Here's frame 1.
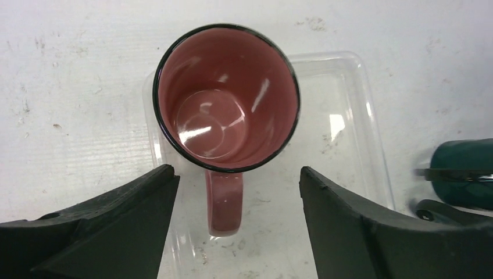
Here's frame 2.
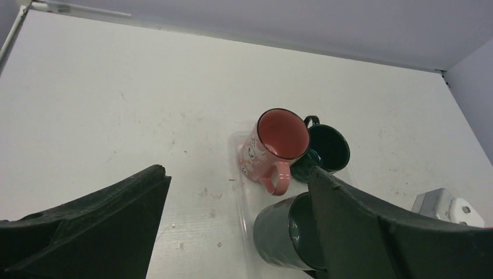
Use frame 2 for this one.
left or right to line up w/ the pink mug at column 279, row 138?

right

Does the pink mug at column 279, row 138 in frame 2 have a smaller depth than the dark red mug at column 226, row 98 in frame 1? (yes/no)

no

